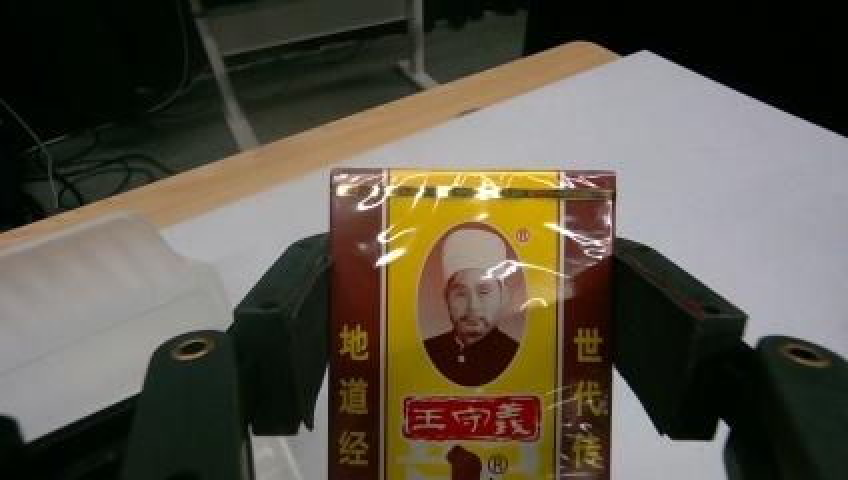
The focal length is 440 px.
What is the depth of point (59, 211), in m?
1.182
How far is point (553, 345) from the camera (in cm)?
8.6
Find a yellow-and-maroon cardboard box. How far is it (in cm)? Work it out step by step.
Position in the image: (469, 377)
Endpoints: (333, 323), (609, 326)
Size in pixels = sqrt((609 - 333)^2 + (326 - 323)^2) = 276 px
Physical size: about 5.5 cm
Distance = focal length * physical size / size in pixels = 440 * 5.5 / 276 = 8.8 cm
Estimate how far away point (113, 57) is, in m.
1.125
